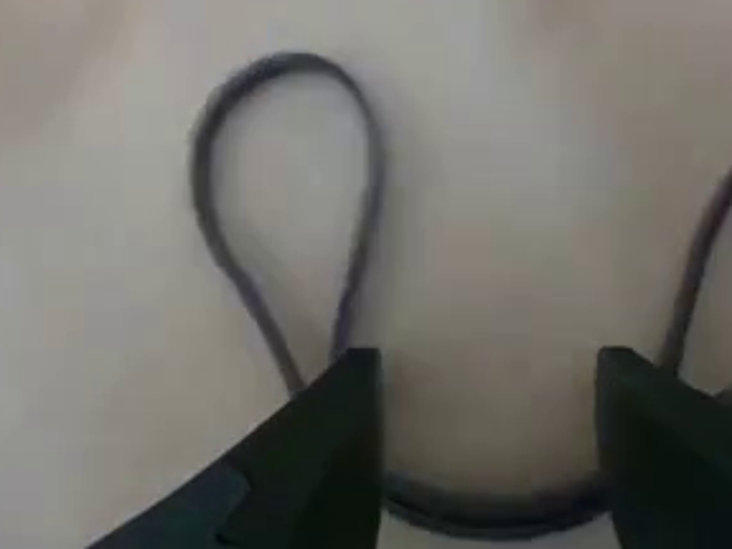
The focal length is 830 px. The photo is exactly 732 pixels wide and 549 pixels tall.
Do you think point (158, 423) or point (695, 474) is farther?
point (158, 423)

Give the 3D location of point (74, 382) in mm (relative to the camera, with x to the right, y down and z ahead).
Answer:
(-41, 15, 121)

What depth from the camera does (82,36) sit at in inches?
4.67

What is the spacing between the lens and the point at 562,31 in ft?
0.37

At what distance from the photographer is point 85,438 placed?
12.1 centimetres

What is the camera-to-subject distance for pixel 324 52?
0.379ft

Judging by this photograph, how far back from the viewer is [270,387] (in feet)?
0.39

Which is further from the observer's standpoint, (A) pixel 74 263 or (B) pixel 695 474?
(A) pixel 74 263

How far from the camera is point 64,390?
4.77 inches

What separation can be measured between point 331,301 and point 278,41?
37mm

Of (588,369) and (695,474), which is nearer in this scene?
(695,474)

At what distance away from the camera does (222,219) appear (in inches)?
4.66

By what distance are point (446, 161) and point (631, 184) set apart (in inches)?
1.02

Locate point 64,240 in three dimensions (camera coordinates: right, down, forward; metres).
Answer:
(-0.043, -0.005, 0.120)

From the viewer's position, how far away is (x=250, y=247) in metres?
0.12

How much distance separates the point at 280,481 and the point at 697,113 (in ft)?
0.25

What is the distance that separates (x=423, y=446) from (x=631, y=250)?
0.04 meters

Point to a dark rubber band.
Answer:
(273, 69)
